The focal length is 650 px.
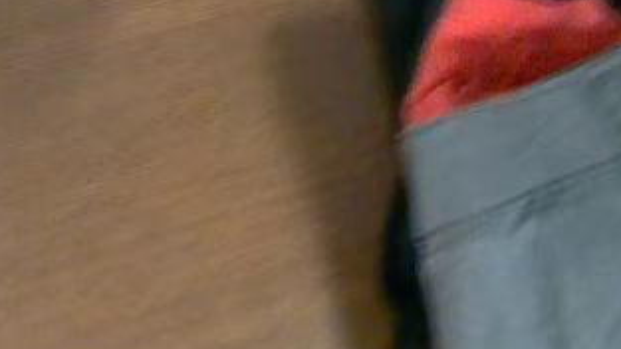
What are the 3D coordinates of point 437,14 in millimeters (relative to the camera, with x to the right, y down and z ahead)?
(58, -72, 289)

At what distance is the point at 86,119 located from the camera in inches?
11.18

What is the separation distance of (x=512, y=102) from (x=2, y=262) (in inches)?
8.32

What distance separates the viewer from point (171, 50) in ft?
0.97

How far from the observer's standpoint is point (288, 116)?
29.6 cm

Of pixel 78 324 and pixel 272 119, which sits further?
pixel 272 119

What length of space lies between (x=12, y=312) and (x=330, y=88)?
0.17 meters

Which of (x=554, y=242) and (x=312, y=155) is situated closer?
(x=554, y=242)

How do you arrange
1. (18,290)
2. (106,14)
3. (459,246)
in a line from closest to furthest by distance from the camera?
(459,246) → (18,290) → (106,14)

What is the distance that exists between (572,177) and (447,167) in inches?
1.87

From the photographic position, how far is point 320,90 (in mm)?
301

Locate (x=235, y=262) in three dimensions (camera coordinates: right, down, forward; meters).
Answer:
(-0.032, 0.038, 0.280)

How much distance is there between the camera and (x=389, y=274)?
0.943 feet

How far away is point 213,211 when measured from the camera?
0.931 feet

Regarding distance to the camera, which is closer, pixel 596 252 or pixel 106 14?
pixel 596 252

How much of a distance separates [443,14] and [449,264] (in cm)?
12.5

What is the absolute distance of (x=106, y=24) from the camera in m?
0.29

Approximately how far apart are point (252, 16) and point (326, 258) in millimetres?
117

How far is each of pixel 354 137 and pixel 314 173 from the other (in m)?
0.03

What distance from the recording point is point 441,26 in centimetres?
28.3

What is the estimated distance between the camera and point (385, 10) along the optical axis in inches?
12.09

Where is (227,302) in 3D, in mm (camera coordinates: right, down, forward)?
(-35, 55, 277)

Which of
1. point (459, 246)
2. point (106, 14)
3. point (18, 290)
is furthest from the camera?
point (106, 14)
